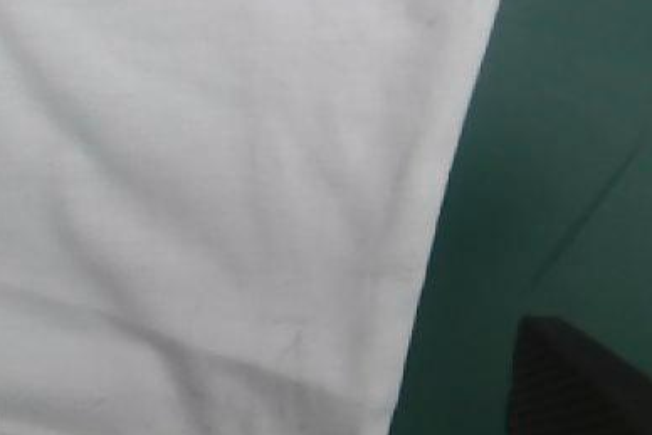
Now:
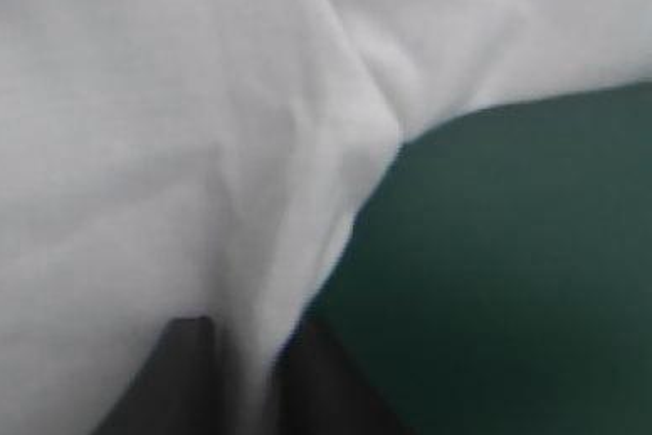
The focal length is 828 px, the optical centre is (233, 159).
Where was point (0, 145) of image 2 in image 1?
out of view
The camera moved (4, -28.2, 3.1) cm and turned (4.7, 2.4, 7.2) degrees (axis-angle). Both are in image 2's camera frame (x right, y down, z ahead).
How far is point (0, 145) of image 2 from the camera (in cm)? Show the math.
Match in image 1: out of view, so can't triangulate
Depth by eye: about 12.6 cm
